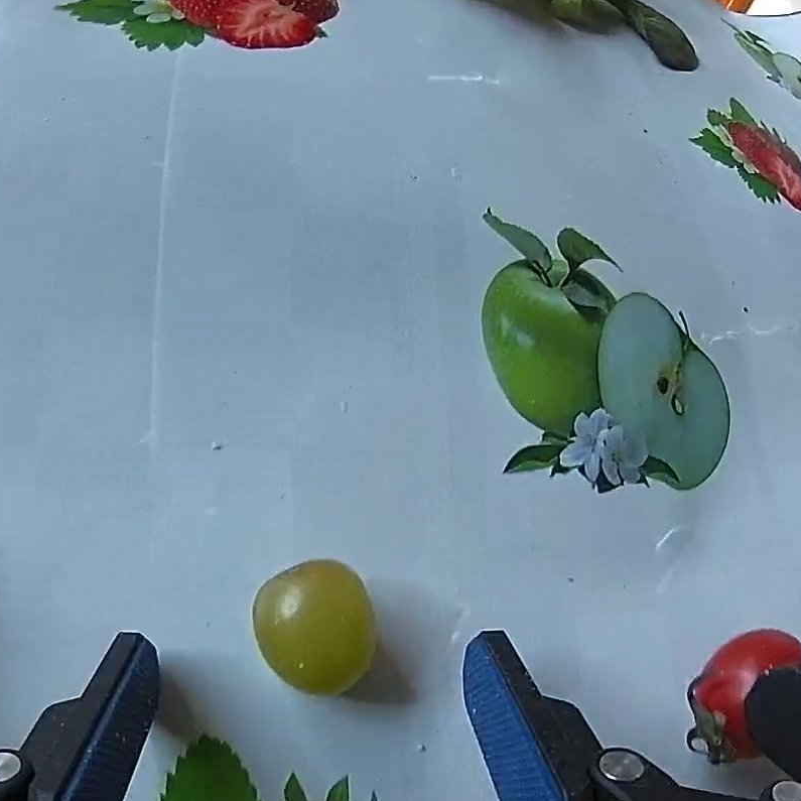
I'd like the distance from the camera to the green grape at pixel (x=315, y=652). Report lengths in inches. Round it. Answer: Roughly 4 inches
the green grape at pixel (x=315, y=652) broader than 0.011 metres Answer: Yes
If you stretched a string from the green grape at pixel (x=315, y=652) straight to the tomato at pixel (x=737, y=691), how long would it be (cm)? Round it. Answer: Roughly 9 centimetres
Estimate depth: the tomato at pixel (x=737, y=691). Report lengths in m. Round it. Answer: Roughly 0.10 metres
